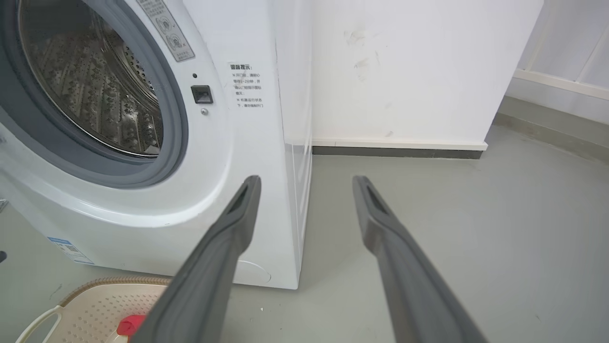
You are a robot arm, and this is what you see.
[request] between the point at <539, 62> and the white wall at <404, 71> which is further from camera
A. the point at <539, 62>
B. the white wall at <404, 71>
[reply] A. the point at <539, 62>
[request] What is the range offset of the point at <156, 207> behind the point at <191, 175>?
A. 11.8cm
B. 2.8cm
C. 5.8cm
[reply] C. 5.8cm
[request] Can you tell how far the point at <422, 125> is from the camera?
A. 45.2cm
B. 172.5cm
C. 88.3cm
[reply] C. 88.3cm
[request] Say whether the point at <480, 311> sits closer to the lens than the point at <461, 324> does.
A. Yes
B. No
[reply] B. No
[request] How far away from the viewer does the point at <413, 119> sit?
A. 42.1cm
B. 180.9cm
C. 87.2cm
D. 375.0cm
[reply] C. 87.2cm
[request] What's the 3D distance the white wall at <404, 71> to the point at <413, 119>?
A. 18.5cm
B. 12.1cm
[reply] A. 18.5cm
